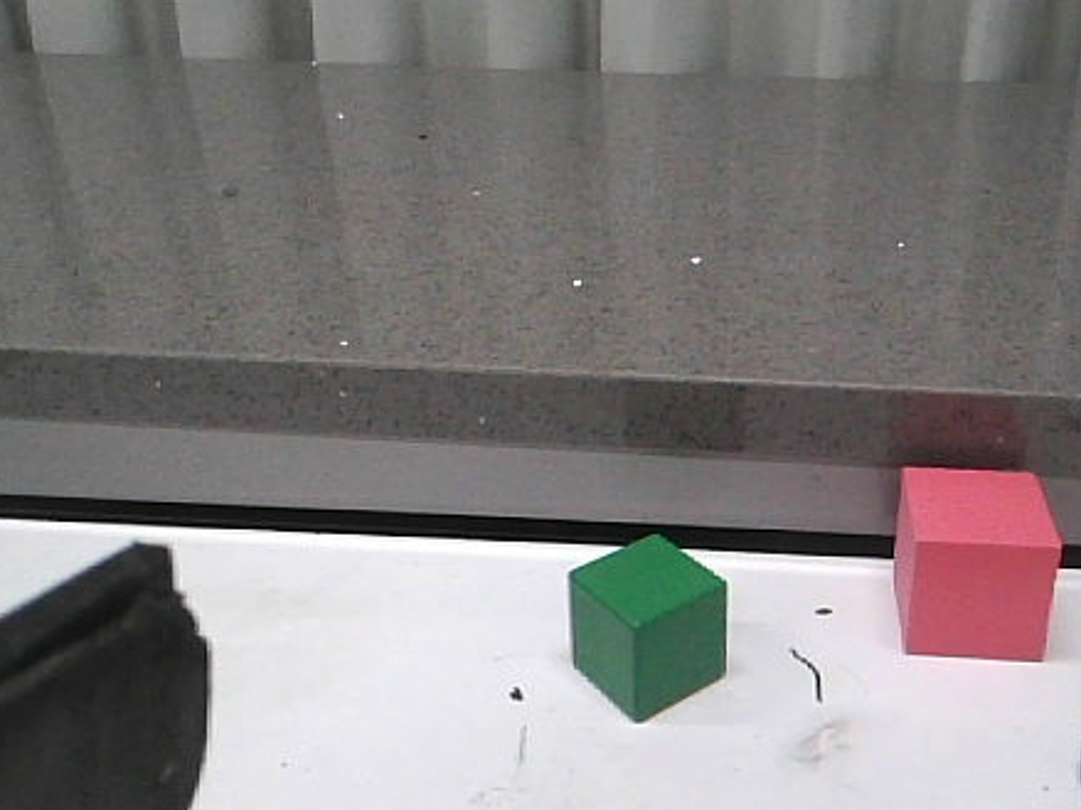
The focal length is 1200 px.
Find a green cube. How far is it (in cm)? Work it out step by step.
Location: (643, 604)
Edge pixels: (574, 662), (724, 587)
Size in pixels = √((724 − 574)² + (662 − 587)²) = 168 px
Physical size ≈ 7.3 cm
Distance from the camera = focal length × physical size ÷ size in pixels = 1200 × 7.3 ÷ 168 = 52.1 cm
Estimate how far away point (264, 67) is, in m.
1.14
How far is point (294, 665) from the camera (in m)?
0.52
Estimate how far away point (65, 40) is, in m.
1.19
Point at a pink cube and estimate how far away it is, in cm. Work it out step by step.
Location: (978, 545)
Edge pixels: (971, 657), (983, 470)
Size in pixels = √((983 − 971)² + (657 − 470)²) = 187 px
Physical size ≈ 8.2 cm
Distance from the camera = focal length × physical size ÷ size in pixels = 1200 × 8.2 ÷ 187 = 52.6 cm
